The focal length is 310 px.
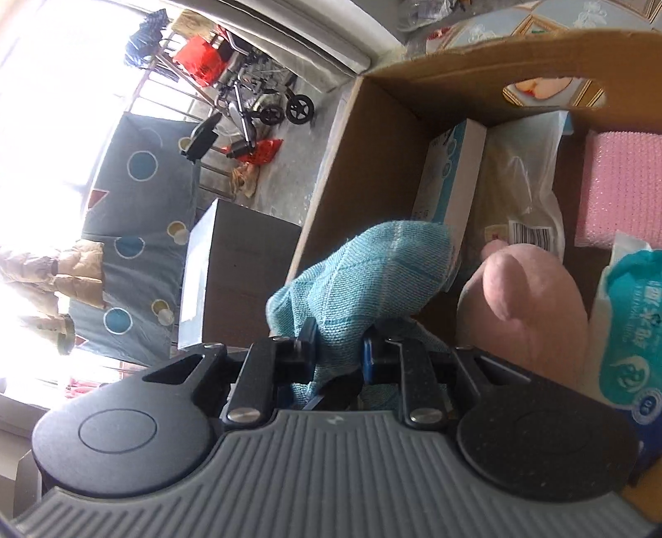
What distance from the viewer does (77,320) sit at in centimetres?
165.2

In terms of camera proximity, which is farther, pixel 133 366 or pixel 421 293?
pixel 133 366

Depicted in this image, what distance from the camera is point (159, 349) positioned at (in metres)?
2.07

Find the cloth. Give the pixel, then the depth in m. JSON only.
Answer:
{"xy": [364, 273], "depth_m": 0.111}

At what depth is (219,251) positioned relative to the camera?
1141mm

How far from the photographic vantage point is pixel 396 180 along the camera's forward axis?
0.27 meters

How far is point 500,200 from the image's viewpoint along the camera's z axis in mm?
218

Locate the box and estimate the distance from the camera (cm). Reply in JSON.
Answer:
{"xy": [331, 182], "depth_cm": 23.2}

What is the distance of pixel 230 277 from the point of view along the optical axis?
113.9 centimetres

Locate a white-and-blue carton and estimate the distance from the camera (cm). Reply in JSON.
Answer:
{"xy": [451, 182], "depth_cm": 23.6}

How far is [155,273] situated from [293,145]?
135.2 centimetres

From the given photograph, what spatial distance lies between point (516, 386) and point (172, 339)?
2.54m

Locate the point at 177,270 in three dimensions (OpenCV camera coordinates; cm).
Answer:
(-116.8, 12.8, 206.4)

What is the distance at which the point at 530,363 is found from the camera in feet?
0.42

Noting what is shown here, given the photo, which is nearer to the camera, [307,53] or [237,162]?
[307,53]

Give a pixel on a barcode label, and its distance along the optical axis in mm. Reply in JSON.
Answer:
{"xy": [529, 236], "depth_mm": 193}

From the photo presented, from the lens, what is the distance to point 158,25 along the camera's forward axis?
122.3cm

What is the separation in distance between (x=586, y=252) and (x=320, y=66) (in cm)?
143.9

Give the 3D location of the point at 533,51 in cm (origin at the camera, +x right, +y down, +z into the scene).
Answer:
(12.6, -12.9, 13.6)

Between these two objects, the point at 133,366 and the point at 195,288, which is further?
the point at 133,366

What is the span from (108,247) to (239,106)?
1.35m
